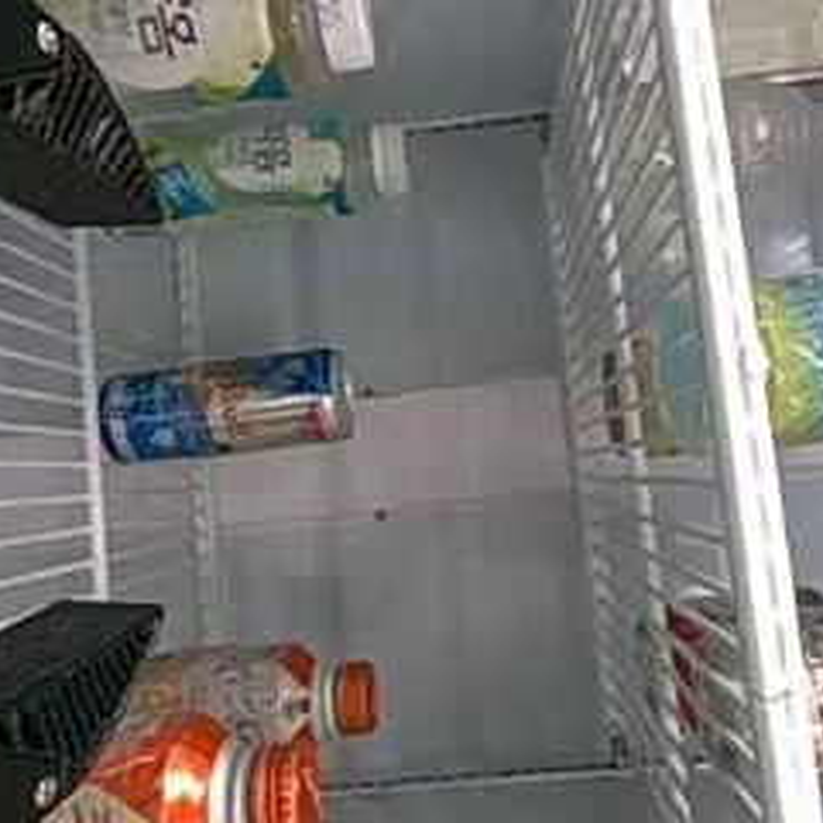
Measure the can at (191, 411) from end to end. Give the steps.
Actual size ≈ 13.5 cm
Edges: (99, 424), (351, 391)
Size in the image = √((351 - 99)² + (424 - 391)²) = 254 px
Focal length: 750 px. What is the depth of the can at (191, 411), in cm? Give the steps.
Distance from the camera = focal length · actual size / size in the image = 750 · 13.5 / 254 = 39.9 cm
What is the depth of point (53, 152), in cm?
13.6
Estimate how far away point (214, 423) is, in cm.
39.2
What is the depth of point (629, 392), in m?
0.366
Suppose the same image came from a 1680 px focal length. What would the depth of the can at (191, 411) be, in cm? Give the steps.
Distance from the camera = focal length · actual size / size in the image = 1680 · 13.5 / 254 = 89.3 cm
